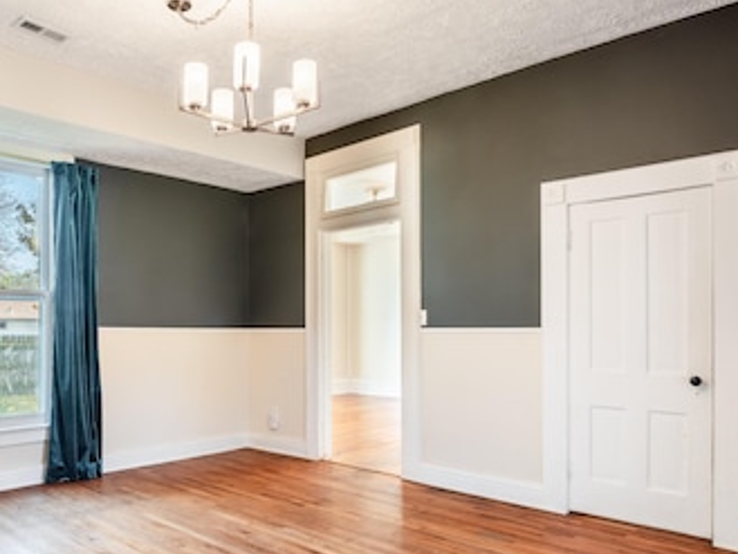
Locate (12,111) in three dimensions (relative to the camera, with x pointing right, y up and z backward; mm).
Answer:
(-2358, 1110, -3706)

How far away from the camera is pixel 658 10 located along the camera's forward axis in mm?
4105

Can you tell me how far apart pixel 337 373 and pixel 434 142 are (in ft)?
21.3

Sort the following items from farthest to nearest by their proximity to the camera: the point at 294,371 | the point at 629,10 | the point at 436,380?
the point at 294,371, the point at 436,380, the point at 629,10

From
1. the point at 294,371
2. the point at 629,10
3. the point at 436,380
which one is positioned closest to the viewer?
the point at 629,10

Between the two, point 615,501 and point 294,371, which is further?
point 294,371

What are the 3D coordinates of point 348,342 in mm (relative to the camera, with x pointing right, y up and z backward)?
(-445, -1197, -11064)

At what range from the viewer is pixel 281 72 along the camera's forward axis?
4431 millimetres

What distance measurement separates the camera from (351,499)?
441 centimetres

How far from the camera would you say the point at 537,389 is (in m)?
4.56

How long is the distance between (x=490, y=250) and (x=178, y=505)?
2.93 metres

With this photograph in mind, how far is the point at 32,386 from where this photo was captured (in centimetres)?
450

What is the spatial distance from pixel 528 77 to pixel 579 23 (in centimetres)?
63

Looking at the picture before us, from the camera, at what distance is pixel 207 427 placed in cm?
578

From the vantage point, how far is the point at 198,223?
19.4 feet

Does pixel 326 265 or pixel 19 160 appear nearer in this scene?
pixel 19 160

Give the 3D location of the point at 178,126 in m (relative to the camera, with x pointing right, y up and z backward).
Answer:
(-1.55, 1.20, -4.76)

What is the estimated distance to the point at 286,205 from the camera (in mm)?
6134

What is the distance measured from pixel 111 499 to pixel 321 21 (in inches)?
138

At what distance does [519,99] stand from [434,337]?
1.82 m

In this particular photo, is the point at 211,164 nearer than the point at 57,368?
No

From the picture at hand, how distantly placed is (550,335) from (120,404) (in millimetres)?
3513

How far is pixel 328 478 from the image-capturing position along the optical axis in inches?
196
